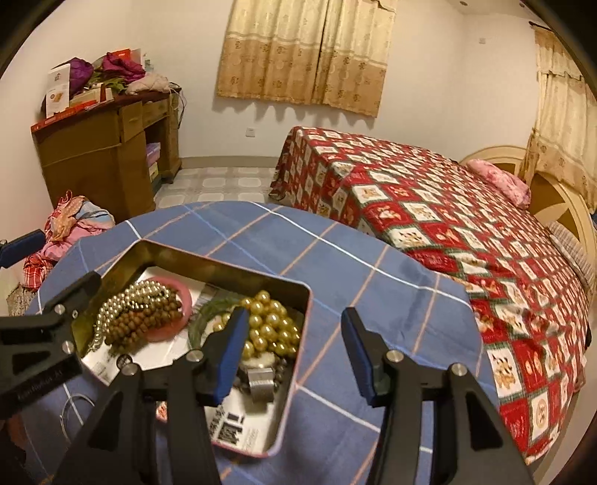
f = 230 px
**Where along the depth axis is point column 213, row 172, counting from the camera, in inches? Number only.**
74.8

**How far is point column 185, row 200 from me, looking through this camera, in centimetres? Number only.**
149.3

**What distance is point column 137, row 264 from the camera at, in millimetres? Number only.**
222

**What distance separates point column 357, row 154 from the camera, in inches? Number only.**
31.0

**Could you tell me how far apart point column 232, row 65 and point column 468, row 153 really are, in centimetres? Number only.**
243.1

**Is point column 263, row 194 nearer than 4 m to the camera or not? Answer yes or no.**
Yes.

